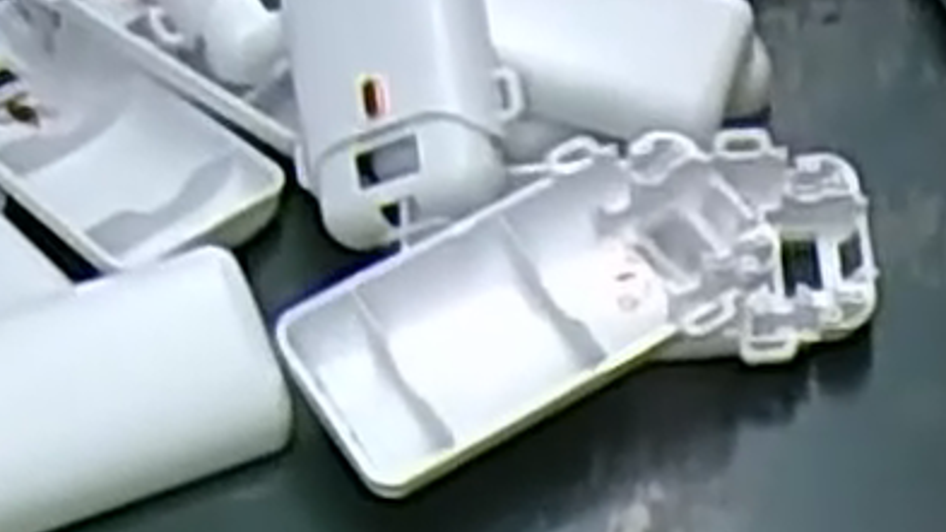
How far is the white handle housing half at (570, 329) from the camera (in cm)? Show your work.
Edge pixels: (293, 386), (862, 187)
Actual span ≈ 12.1 cm
Apparent span = √((862 − 293)² + (386 − 187)²) = 603 px
Focal length ≈ 1900 px
Distance = focal length × actual span ÷ apparent span = 1900 × 12.1 ÷ 603 = 38.1 cm
